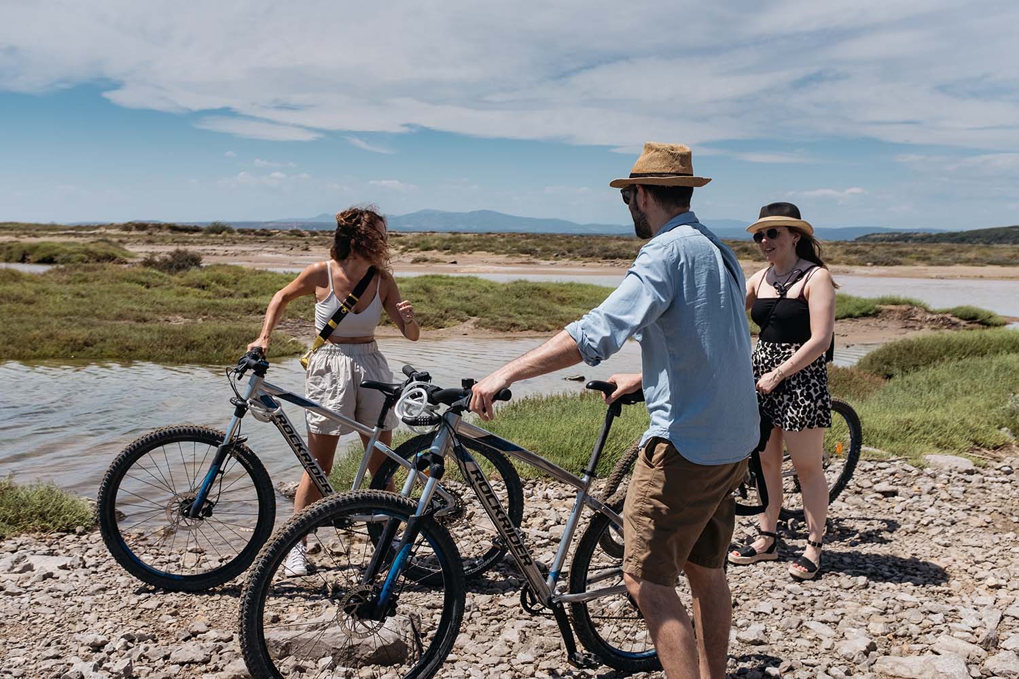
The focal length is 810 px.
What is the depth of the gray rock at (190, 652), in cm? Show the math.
Edge pixels: (169, 655), (210, 653)
Actual size ~ 19.6 cm
Apparent size = sqrt((210 - 169)**2 + (655 - 653)**2) = 41 px
Depth = focal length * actual size / apparent size = 810 * 19.6 / 41 = 387.2 cm
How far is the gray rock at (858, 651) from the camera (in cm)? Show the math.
Edge pixels: (836, 652), (876, 648)
Actual size ~ 20.8 cm
Apparent size = sqrt((876 - 836)**2 + (652 - 648)**2) = 40 px
Depth = focal length * actual size / apparent size = 810 * 20.8 / 40 = 421.2 cm
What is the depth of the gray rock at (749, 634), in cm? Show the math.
Edge pixels: (735, 637), (767, 637)
Actual size ~ 17.2 cm
Apparent size = 767 - 735 = 32 px
Depth = focal length * actual size / apparent size = 810 * 17.2 / 32 = 435.4 cm
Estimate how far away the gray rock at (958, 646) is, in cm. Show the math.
Edge pixels: (935, 642), (985, 656)
Actual size ~ 26.8 cm
Apparent size = sqrt((985 - 935)**2 + (656 - 642)**2) = 52 px
Depth = focal length * actual size / apparent size = 810 * 26.8 / 52 = 417.5 cm
